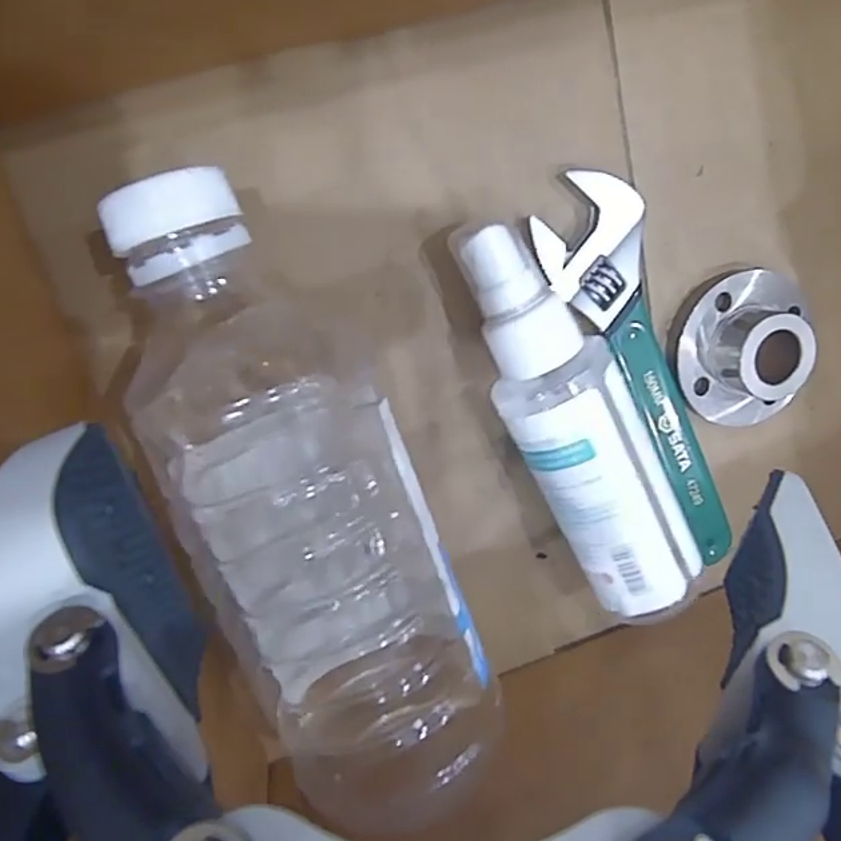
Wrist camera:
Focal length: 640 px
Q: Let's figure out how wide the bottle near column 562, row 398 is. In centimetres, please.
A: 4cm.
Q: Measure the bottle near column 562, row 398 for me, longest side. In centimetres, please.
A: 13cm.
